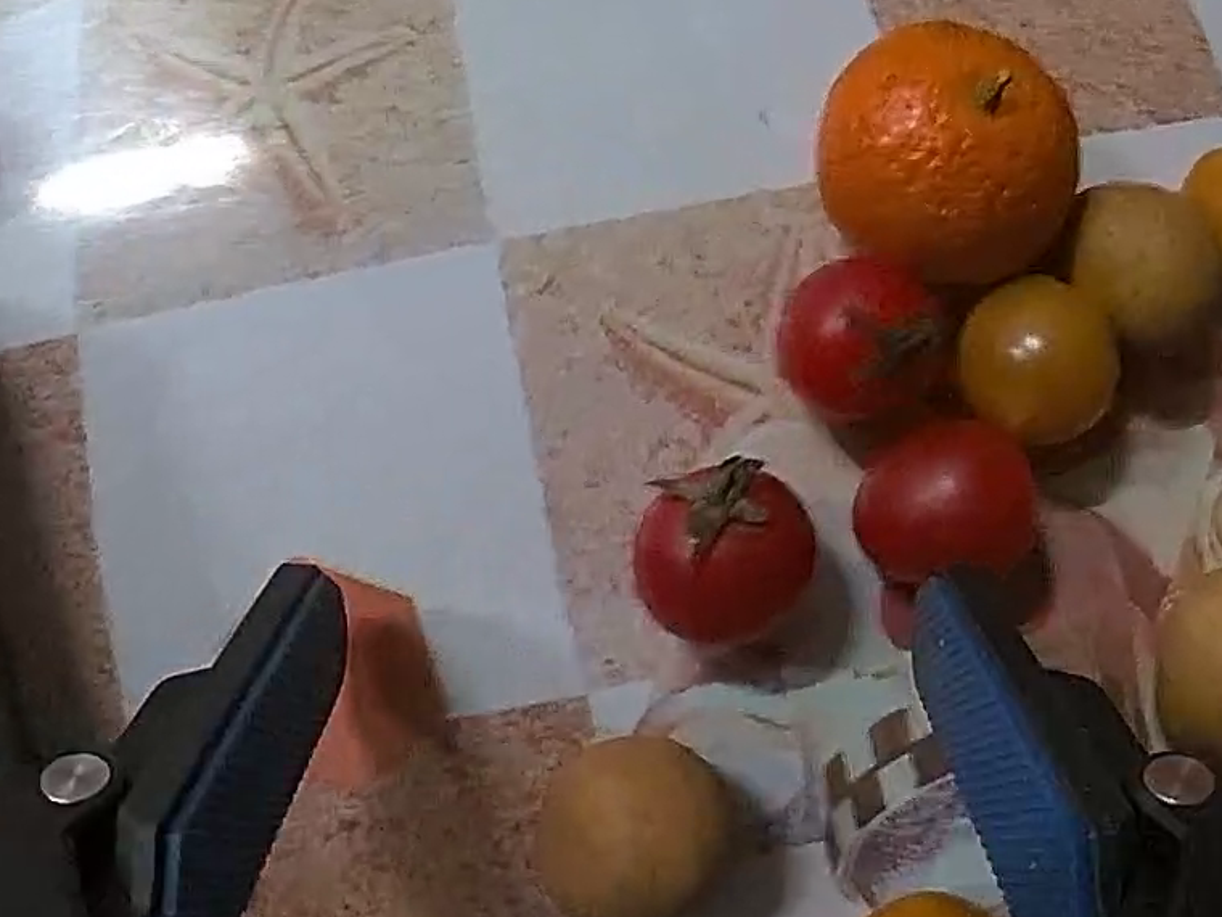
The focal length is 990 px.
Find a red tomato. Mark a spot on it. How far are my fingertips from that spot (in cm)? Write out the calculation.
Where the fingertips would meet: at (626, 577), depth: about 13.1 cm
Red tomato: at (719, 538), depth: about 11.0 cm
Forward = object depth - fingertip depth = 11.0 - 13.1 = -2.1 cm
Right of the fingertips: about 1.1 cm
Down from the fingertips: about -1.0 cm
Distance = sqrt(forward^2 + right^2 + down^2) = sqrt((-2.1)^2 + 1.1^2 + (-1.0)^2) = 2.6 cm
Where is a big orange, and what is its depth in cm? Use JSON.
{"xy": [943, 145], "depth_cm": 11.7}
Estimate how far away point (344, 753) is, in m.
0.121
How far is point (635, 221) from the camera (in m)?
0.141
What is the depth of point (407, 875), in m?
0.117
